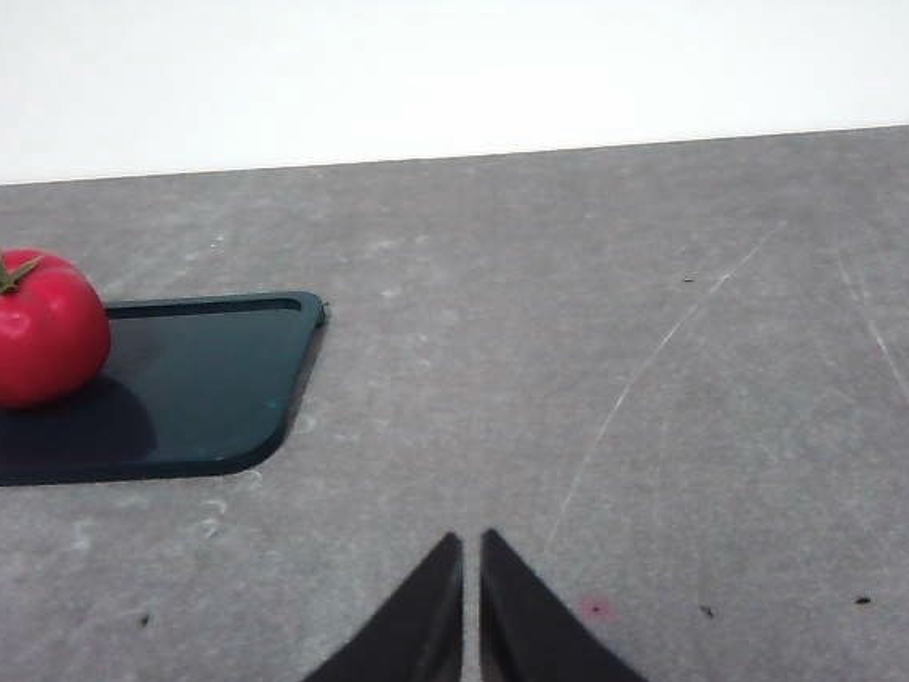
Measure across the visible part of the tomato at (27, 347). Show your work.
True size ≈ 8.0 cm
Edges: (27, 248), (27, 405)
Size in pixels = 405 - 248 = 157 px
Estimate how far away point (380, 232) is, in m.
0.548
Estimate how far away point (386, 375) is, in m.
0.381
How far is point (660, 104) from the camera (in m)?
0.669
